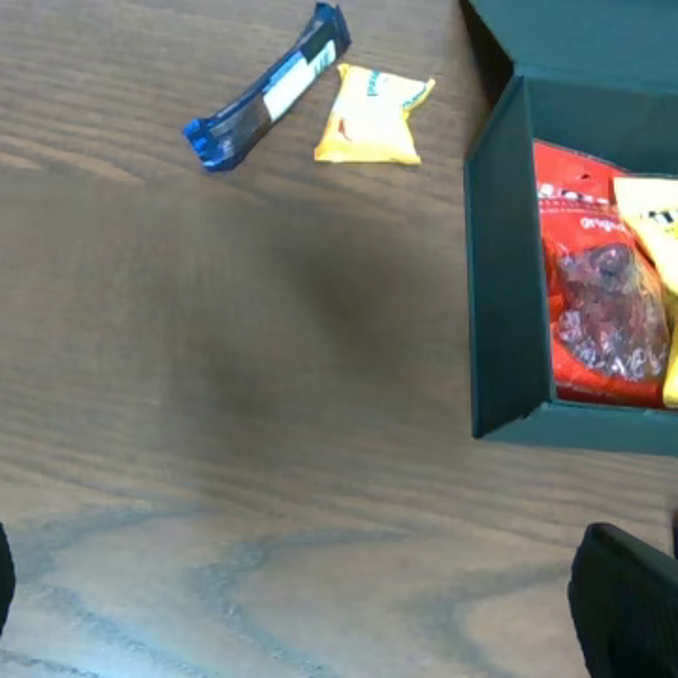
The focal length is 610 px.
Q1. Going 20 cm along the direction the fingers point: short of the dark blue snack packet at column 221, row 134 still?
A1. Yes.

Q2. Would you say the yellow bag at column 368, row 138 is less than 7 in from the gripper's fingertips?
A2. No.

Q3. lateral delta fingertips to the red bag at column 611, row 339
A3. Roughly 16.6 cm to the right for the red bag at column 611, row 339.

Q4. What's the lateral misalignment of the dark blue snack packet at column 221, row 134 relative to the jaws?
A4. 3.9 cm to the left, approximately.

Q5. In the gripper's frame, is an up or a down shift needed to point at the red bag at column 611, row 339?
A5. In the gripper's own frame, the vertical direction toward the red bag at column 611, row 339 is down.

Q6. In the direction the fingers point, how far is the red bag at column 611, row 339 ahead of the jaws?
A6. Roughly 21.0 cm ahead of the tips.

